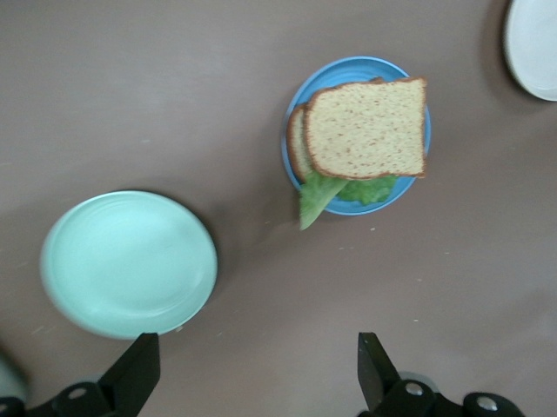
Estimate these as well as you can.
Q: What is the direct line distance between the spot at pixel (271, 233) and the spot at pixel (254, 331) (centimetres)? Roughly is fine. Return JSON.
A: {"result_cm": 16}
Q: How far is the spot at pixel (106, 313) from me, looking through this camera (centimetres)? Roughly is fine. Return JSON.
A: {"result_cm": 44}
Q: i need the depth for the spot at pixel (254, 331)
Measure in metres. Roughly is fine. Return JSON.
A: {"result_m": 0.51}
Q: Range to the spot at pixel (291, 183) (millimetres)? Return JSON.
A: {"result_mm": 457}
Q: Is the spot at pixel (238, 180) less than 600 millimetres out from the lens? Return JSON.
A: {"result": true}
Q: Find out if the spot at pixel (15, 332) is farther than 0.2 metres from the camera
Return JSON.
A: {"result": true}
